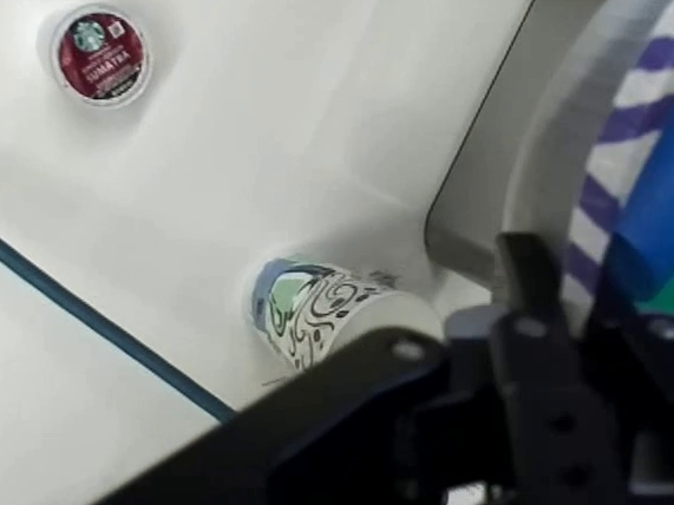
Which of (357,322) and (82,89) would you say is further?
(357,322)

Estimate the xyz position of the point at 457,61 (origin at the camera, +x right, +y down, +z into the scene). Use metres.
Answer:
(0.083, -0.131, 0.584)

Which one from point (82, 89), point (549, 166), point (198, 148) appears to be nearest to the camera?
point (549, 166)

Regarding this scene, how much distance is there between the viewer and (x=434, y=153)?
0.601 meters

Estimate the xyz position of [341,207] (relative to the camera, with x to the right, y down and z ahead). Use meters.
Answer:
(0.004, -0.030, 0.571)

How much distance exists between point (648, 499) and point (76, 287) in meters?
0.430

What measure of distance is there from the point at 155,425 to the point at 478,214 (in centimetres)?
24.8

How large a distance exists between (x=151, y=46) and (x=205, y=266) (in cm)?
13.6

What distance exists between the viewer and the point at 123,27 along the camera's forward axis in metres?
0.410

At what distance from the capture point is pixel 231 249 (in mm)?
536

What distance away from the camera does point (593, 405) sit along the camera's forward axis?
0.101m

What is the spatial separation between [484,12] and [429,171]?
11.6cm

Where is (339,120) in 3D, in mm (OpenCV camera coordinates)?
(2, -84, 548)

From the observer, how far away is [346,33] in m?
0.530

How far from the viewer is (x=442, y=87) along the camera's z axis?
23.01 inches

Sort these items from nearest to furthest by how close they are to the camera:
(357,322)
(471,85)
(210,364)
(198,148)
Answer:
(357,322)
(198,148)
(210,364)
(471,85)

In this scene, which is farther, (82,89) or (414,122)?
(414,122)

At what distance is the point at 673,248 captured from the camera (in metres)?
0.183

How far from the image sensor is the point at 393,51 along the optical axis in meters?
0.554

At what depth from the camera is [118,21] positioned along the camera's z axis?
40.8 centimetres

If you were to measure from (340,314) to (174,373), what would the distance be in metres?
0.090

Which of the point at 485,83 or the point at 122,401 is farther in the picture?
the point at 485,83

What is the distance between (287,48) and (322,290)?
0.145 m
